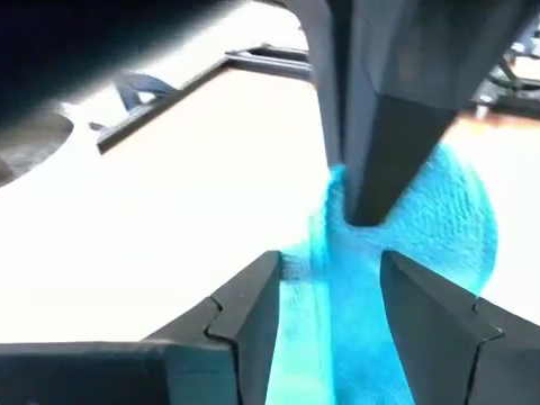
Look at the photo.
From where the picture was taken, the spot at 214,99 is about 566 millimetres away.
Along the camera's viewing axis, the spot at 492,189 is 344 millimetres out.
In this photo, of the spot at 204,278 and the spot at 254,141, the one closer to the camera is the spot at 204,278.
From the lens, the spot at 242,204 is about 382 millimetres away.
